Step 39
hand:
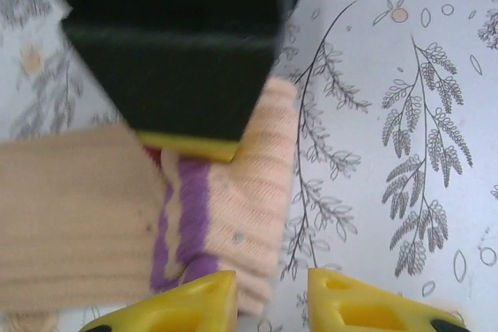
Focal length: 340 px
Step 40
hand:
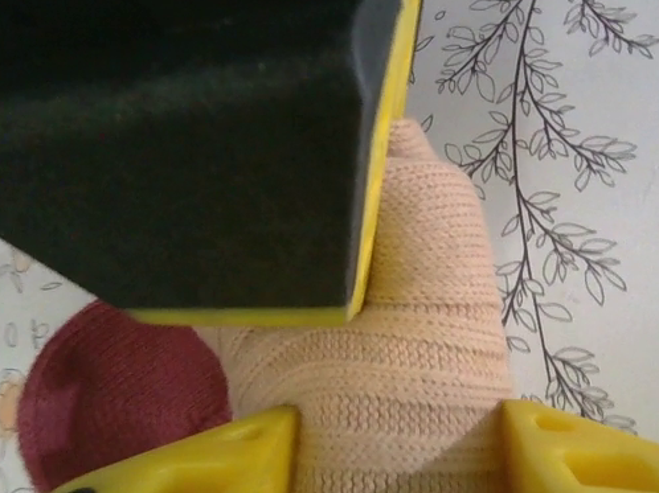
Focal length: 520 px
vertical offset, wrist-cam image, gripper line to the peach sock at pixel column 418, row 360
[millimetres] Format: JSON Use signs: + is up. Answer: {"up_mm": 17}
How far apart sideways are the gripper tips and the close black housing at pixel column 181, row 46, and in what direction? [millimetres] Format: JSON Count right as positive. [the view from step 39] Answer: {"right_mm": -22}
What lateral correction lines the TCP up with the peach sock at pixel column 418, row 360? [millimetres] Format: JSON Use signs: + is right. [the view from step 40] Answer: {"right_mm": 3}
